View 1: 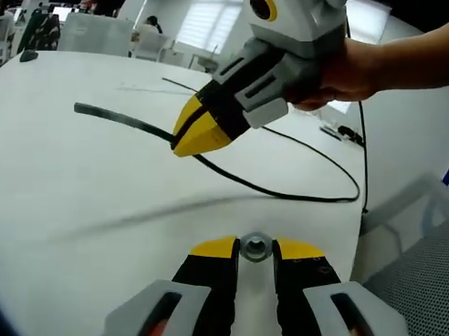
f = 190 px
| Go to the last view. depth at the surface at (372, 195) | 1884 mm. |
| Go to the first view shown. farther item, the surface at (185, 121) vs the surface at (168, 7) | The surface at (168, 7). |
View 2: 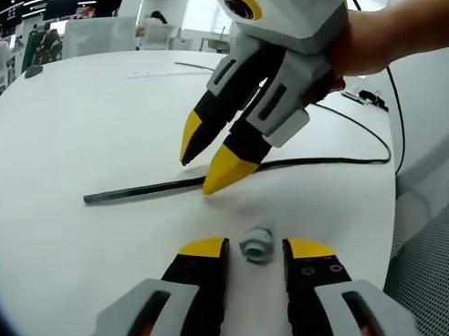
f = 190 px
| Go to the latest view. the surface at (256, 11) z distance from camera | 74 mm. |
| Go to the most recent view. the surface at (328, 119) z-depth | 440 mm. |
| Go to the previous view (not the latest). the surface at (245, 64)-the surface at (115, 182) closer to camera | The surface at (245, 64). |
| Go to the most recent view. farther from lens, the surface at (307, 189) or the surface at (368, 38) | The surface at (307, 189). |
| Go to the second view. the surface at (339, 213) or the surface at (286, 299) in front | The surface at (286, 299). |
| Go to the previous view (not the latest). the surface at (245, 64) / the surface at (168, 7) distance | 6254 mm. |
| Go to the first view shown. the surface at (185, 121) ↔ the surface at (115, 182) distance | 101 mm. |
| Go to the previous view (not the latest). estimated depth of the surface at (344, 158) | 690 mm. |
